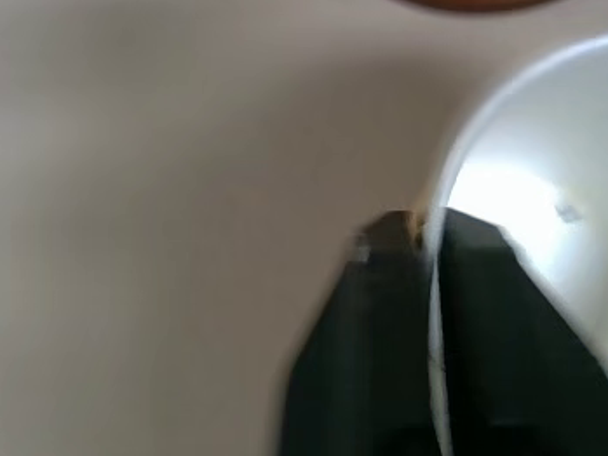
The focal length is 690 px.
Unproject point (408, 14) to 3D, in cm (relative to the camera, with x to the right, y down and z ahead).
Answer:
(2.9, -6.0, 18.9)

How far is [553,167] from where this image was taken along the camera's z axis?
13.7 cm

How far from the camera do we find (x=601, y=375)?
64 mm

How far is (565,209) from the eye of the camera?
14.4cm

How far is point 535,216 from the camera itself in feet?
0.480

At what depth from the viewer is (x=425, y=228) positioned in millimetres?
86

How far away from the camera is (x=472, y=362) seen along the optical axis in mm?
67

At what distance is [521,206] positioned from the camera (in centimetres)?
14.7

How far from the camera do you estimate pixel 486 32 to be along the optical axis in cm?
18.6

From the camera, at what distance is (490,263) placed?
75mm
